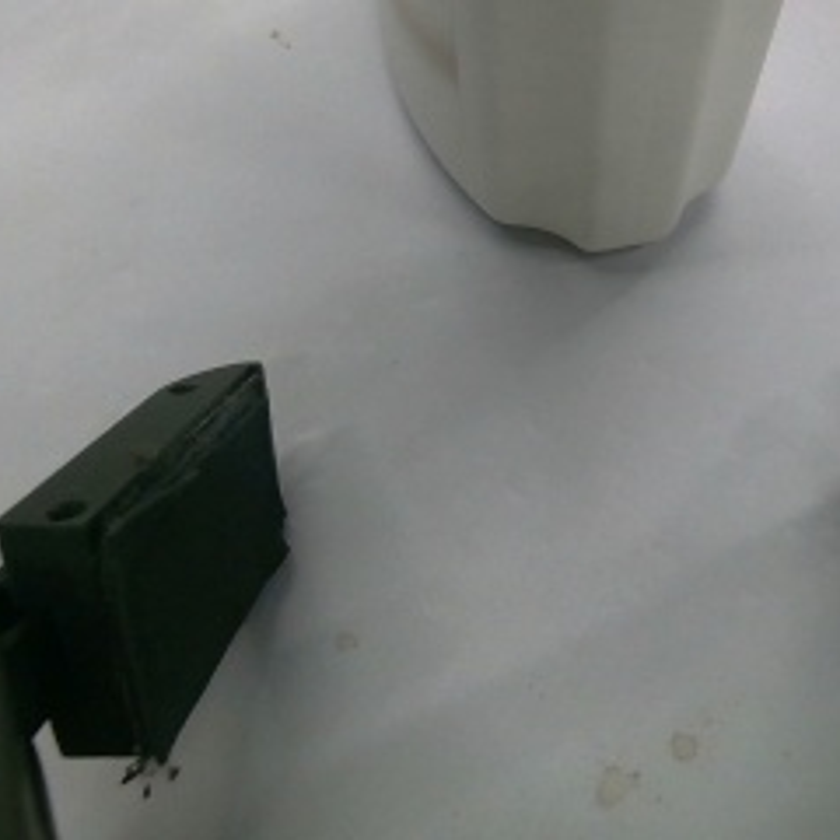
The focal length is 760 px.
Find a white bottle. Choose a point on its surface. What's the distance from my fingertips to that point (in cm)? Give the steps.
Where the fingertips would meet: pixel (603, 434), depth ≈ 11.2 cm
White bottle: pixel (579, 96), depth ≈ 9.7 cm
Forward = object depth − fingertip depth = 9.7 − 11.2 = -1.5 cm
Right of the fingertips ≈ -0.4 cm
Down from the fingertips ≈ -4.3 cm
Distance = √(forward² + right² + down²) = √((-1.5)² + (-0.4)² + (-4.3)²) = 4.6 cm
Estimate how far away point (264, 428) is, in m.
0.089
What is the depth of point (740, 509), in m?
0.106
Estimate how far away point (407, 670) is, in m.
0.097
